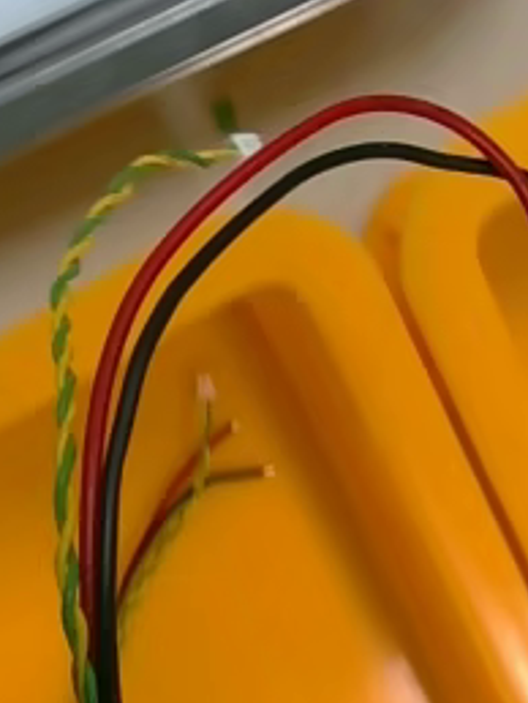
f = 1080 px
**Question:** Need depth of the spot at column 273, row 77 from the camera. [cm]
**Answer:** It's about 27.2 cm away.

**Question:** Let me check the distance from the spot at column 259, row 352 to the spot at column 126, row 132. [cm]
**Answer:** Approximately 6.2 cm.

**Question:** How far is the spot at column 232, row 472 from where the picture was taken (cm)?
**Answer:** Roughly 27.7 cm.

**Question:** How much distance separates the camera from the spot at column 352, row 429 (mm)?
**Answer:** 229 mm from the camera.

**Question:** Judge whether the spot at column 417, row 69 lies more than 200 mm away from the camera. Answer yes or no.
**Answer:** Yes

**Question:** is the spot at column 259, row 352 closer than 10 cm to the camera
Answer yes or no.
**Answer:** No

